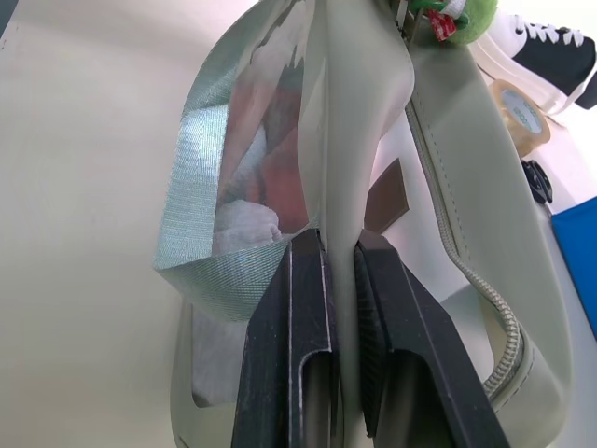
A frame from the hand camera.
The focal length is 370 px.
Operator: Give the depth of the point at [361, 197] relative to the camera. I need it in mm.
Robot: 85 mm
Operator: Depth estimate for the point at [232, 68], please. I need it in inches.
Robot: 7.0 in
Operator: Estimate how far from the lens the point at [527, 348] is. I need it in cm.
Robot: 8.0 cm
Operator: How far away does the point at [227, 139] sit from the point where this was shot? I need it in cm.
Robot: 17.2 cm
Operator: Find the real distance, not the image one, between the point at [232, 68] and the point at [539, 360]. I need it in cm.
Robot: 16.8 cm
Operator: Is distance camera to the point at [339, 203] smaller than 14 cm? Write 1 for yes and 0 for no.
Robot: 1
